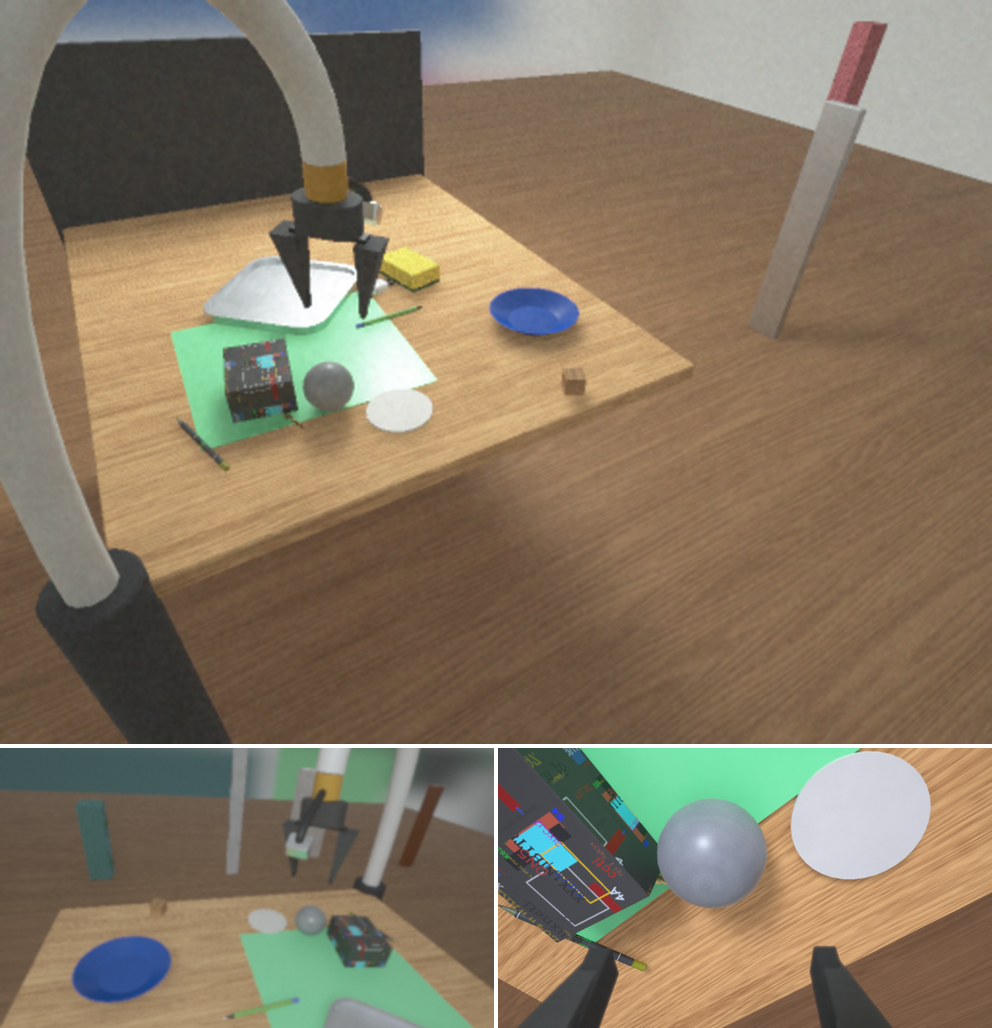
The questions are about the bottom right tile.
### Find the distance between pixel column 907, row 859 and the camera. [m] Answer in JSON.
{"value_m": 0.253}

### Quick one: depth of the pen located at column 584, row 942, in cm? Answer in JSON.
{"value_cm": 30.7}

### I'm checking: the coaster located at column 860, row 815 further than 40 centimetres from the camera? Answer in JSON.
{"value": false}

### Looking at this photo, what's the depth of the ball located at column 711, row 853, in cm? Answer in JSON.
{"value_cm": 18.4}

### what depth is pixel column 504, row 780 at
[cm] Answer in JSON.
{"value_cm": 17.7}

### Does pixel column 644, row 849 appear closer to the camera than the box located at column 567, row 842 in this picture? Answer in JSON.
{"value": false}

